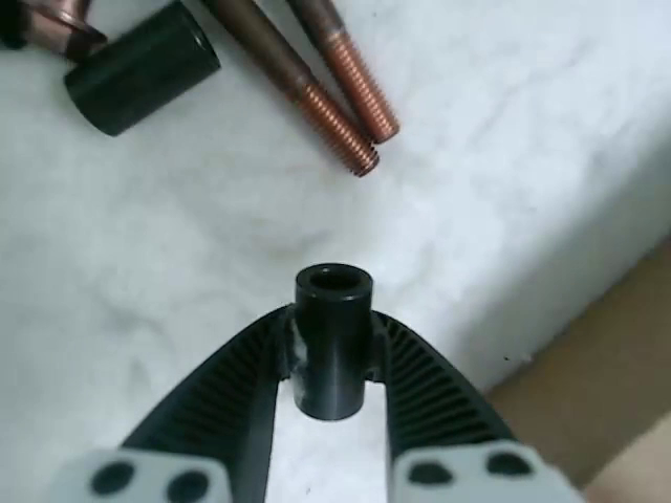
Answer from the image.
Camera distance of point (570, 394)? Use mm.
134 mm
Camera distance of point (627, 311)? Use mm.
138 mm
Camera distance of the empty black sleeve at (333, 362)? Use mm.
119 mm
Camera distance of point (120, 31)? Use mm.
123 mm
